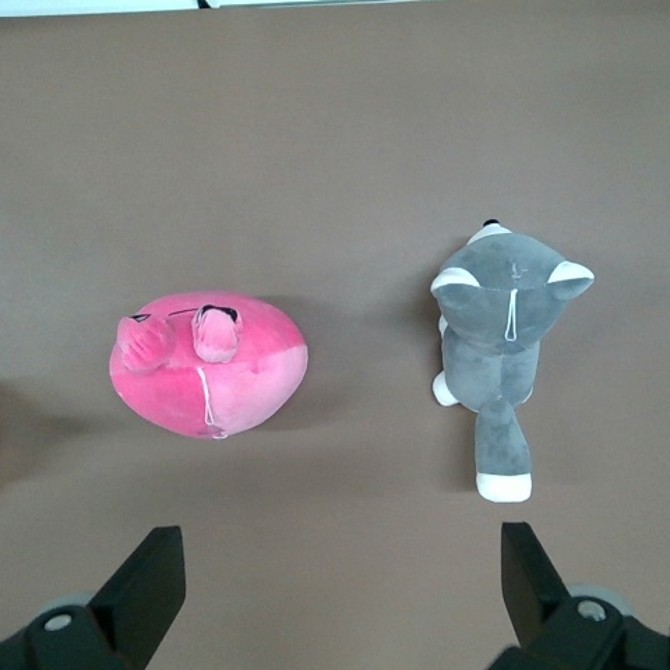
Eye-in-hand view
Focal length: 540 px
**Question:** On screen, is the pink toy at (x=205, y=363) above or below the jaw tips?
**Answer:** above

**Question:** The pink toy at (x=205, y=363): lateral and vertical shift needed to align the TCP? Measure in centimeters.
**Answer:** left by 13.6 / up by 0.2

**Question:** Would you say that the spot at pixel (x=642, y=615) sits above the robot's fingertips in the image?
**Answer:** no

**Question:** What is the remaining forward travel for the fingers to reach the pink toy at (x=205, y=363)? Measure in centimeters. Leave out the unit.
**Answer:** 30.6

